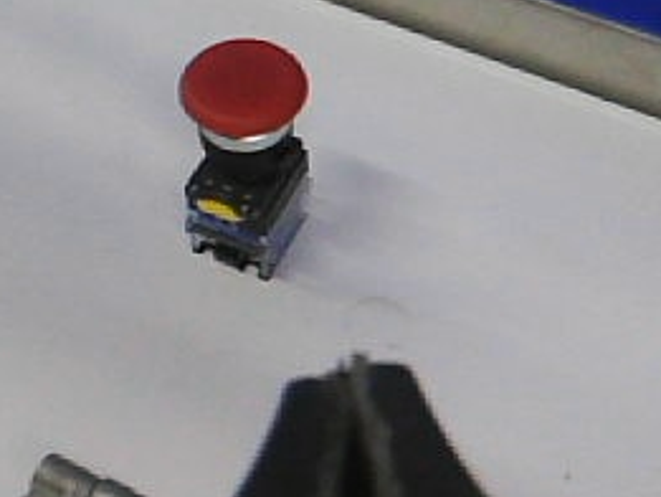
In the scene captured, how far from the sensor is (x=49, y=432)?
1.257 feet

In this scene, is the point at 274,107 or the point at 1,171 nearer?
the point at 274,107

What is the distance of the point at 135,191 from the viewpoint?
43.9 cm

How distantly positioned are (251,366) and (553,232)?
11.5cm

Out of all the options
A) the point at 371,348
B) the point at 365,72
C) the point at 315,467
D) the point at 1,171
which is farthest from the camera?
the point at 365,72

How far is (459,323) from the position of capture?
1.342ft

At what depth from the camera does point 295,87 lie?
0.367 m

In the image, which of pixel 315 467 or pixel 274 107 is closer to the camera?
pixel 315 467

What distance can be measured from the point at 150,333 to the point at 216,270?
0.104 ft

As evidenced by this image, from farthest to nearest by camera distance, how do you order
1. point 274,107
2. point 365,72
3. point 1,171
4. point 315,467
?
1. point 365,72
2. point 1,171
3. point 274,107
4. point 315,467

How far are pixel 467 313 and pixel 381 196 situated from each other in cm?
5.5

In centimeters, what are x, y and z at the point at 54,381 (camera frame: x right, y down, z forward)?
(-8.6, 4.1, 39.3)

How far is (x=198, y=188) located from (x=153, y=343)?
52 mm

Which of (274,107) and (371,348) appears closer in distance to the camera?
(274,107)

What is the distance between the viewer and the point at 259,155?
37.5 cm

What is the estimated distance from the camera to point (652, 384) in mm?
398

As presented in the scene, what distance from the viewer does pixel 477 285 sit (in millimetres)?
418

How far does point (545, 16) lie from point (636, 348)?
0.417 feet

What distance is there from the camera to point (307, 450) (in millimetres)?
98

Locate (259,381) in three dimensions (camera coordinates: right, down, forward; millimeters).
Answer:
(-22, 41, 395)

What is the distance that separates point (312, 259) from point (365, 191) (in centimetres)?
3.5

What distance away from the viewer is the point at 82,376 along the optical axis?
0.395m

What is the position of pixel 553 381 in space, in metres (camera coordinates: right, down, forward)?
(0.070, 0.041, 0.397)
